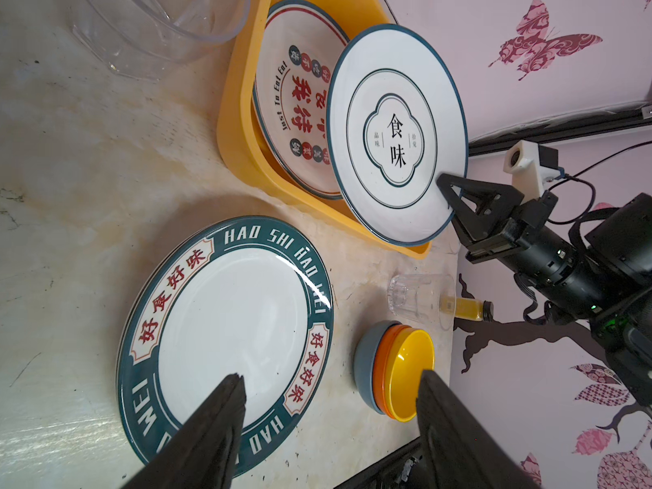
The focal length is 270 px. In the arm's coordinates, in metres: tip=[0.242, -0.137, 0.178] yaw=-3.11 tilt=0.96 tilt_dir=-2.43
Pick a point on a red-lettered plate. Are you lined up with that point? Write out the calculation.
Red-lettered plate: pixel (293, 97)
Spot straight below the gripper: (165, 322)
Gap right in the image ~ 0.115 m
Gap up in the image ~ 0.201 m
Image right, in the arm's axes = (cos(yaw), sin(yaw)) = (cos(-3.11), sin(-3.11)) = (-1.000, -0.032)
Image up, in the arm's axes = (-sin(yaw), cos(yaw)) = (0.032, -1.000)
Move = gap right * image right + gap up * image up = 0.115 * (-1.000, -0.032) + 0.201 * (0.032, -1.000) = (-0.109, -0.205) m
New position = tip + move = (0.242, -0.137) + (-0.109, -0.205) = (0.133, -0.342) m
Length of the move = sqrt((-0.109)**2 + (-0.205)**2) = 0.232 m
Lined up (within 0.02 m)? 0.232 >= 0.02, so no
